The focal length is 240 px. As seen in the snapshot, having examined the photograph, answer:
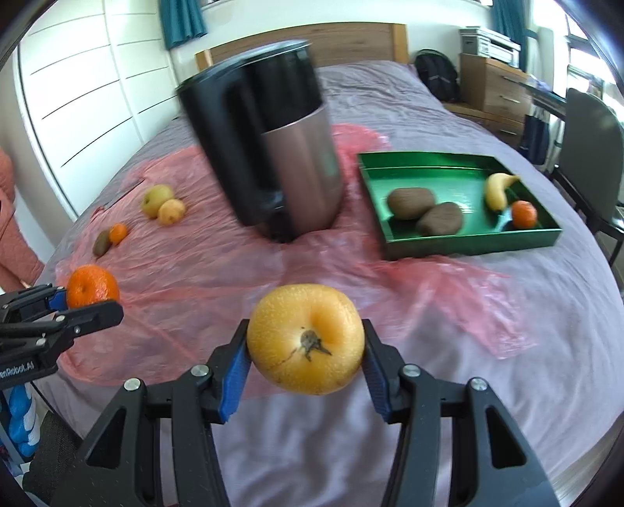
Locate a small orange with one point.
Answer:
(523, 214)

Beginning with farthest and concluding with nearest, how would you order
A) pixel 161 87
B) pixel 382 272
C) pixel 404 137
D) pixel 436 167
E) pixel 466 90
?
pixel 161 87 > pixel 466 90 > pixel 404 137 > pixel 436 167 > pixel 382 272

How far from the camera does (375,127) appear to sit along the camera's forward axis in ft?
1.69

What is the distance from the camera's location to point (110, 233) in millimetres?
377

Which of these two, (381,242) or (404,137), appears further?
(404,137)

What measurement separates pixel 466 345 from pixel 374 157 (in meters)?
0.32

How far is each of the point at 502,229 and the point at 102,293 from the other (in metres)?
0.43

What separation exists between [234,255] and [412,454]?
272mm

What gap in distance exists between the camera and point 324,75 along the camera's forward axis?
1.03 m

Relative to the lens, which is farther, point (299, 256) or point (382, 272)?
point (299, 256)

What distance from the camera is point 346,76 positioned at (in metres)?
1.00

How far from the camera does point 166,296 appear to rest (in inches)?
10.14

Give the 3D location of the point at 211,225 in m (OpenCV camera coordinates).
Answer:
(-0.143, -0.056, 0.351)

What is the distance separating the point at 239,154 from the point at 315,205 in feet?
0.43

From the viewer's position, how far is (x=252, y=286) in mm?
247

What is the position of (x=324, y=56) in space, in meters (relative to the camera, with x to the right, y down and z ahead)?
(0.141, -1.409, 1.196)

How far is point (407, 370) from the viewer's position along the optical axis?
0.07 metres

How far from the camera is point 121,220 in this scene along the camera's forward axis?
42.8 cm

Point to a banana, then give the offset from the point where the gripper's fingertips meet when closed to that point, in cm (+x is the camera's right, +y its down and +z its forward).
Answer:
(498, 189), offset (29.0, -14.5, 13.1)

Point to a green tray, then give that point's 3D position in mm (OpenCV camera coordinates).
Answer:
[468, 240], at (177, -23, 215)

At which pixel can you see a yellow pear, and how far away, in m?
(305, 337), 0.090 m
